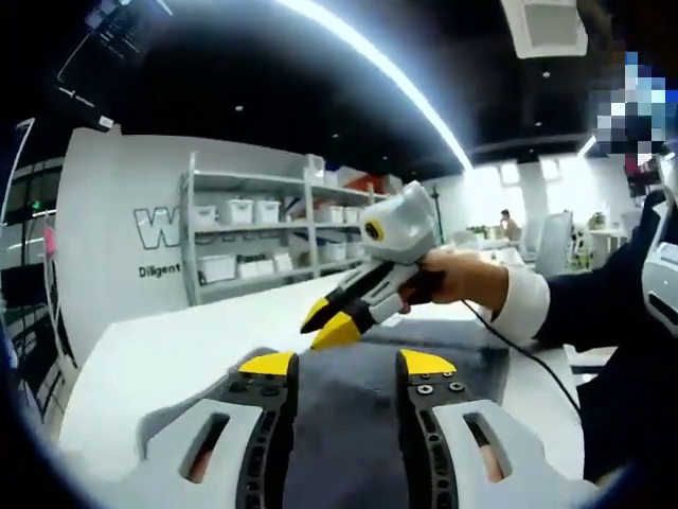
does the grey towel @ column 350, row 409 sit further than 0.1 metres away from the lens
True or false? true
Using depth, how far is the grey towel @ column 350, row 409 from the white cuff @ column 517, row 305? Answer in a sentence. I'd say 0.25 metres.
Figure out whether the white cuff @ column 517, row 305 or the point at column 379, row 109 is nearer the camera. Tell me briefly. Closer: the white cuff @ column 517, row 305
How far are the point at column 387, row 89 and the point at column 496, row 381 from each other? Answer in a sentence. The distance is about 3.01 metres.
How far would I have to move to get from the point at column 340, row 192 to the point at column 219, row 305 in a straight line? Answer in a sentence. That's roughly 2.88 metres.
